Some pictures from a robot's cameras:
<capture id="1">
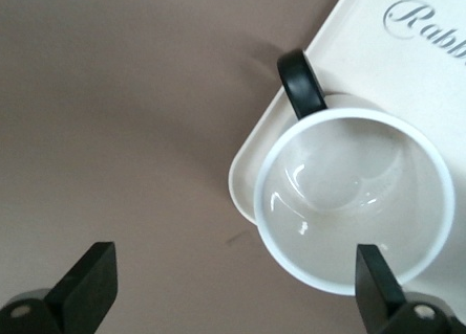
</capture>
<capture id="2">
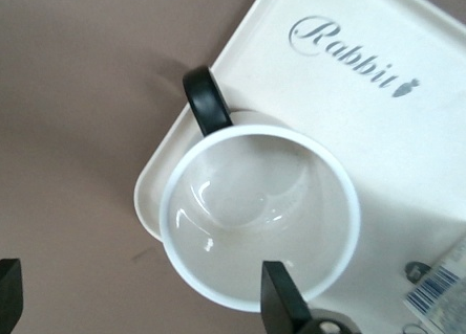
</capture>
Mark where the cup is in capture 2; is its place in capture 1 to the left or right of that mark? right
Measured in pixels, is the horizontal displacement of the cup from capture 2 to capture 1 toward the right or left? right
